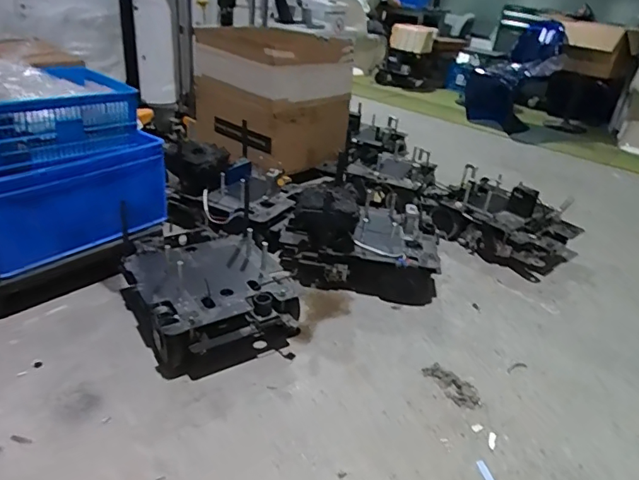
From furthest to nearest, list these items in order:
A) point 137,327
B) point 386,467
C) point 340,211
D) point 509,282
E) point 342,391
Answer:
point 509,282
point 340,211
point 137,327
point 342,391
point 386,467

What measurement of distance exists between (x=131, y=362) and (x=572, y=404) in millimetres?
1227

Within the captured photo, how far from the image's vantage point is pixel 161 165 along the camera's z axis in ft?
6.09

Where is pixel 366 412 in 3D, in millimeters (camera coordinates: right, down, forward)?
(123, 454, 1293)

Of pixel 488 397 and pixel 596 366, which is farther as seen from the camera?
pixel 596 366

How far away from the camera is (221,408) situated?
1.22 m

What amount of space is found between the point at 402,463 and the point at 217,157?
5.083 feet

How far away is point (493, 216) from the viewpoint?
2115 millimetres

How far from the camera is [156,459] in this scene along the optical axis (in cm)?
100.5

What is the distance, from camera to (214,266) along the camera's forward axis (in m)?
1.53

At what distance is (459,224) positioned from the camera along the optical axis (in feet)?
7.27

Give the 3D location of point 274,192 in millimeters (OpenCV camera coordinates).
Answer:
(-200, -212, 2183)

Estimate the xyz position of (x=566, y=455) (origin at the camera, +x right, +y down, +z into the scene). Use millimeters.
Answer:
(618, 537, 1224)

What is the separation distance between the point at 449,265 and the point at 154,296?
1.25 metres

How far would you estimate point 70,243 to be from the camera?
5.234 ft

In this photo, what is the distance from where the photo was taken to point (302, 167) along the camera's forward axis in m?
2.88

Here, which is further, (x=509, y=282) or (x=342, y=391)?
(x=509, y=282)

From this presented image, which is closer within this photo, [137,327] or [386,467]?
[386,467]

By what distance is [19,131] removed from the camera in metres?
1.31

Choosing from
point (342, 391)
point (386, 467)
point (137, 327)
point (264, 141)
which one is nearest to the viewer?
point (386, 467)

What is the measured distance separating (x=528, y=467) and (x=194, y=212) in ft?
5.09

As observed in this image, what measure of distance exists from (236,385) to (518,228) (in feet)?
4.50

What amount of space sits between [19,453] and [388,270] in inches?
46.88
